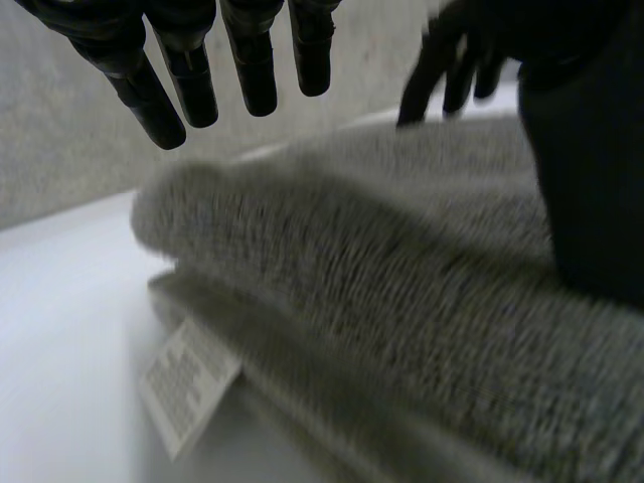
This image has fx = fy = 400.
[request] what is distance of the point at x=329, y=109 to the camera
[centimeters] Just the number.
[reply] 72.7
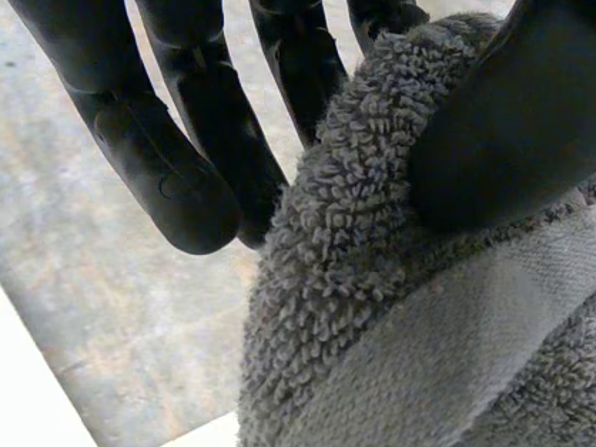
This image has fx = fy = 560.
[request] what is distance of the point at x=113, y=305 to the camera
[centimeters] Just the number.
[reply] 68.5
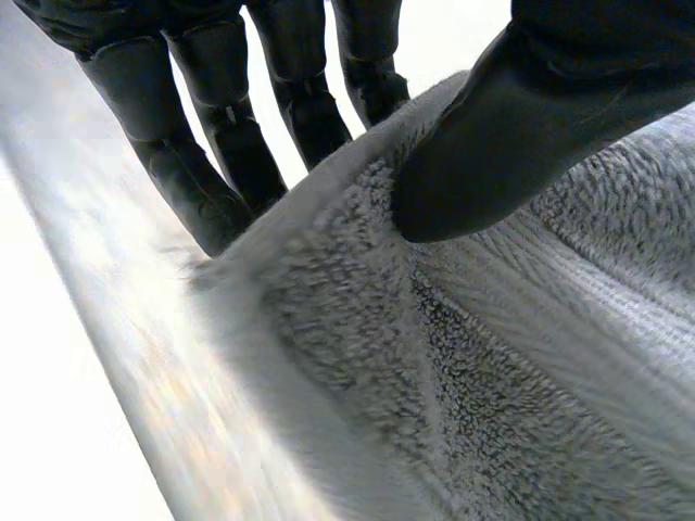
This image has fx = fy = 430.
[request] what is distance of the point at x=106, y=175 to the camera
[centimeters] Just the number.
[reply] 63.3
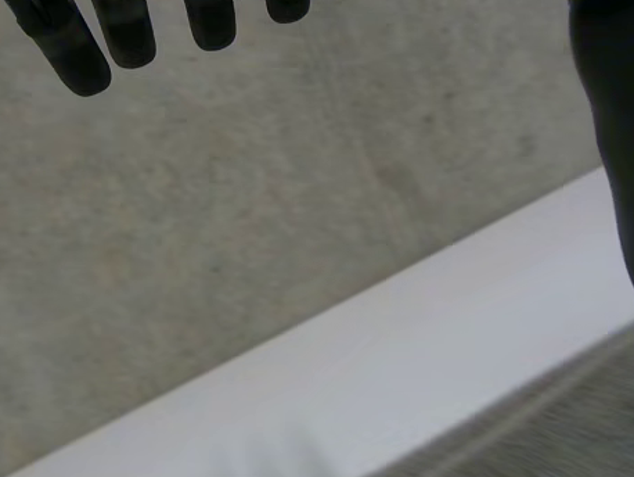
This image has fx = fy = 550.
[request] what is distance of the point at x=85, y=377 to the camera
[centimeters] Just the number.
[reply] 57.3
